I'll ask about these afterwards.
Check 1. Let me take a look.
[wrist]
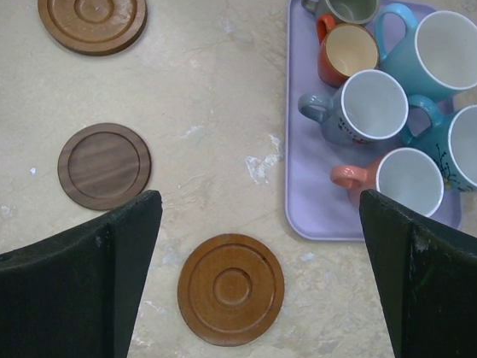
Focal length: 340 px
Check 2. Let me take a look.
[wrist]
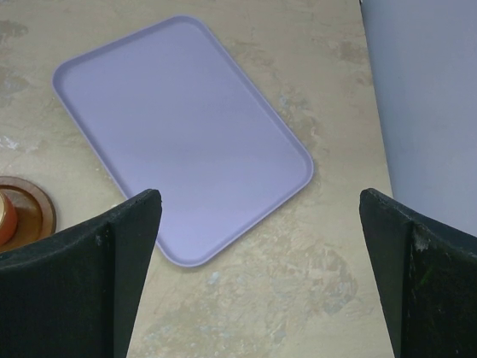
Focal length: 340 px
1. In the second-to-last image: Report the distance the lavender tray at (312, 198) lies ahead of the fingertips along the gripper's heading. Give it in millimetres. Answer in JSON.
{"estimate_mm": 122}
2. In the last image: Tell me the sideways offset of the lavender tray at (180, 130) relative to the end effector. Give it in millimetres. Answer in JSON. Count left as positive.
{"left_mm": 105}
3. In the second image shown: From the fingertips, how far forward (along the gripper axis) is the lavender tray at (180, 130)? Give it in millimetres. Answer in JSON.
{"estimate_mm": 220}
